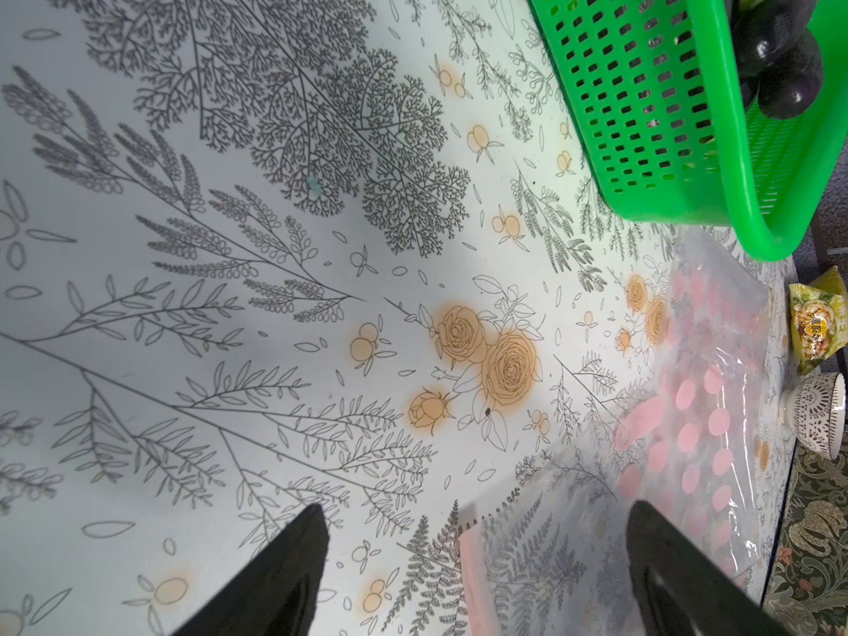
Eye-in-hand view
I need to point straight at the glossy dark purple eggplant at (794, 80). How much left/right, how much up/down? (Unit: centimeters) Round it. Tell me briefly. 24cm to the right and 11cm up.
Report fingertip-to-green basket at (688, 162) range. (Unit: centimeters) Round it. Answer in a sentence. It's 19cm.
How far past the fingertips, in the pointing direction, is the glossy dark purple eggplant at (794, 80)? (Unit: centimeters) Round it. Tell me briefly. 25cm from the fingertips.
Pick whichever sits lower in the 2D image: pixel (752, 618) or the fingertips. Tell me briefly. Pixel (752, 618) is lower in the 2D image.
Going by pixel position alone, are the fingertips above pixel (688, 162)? No.
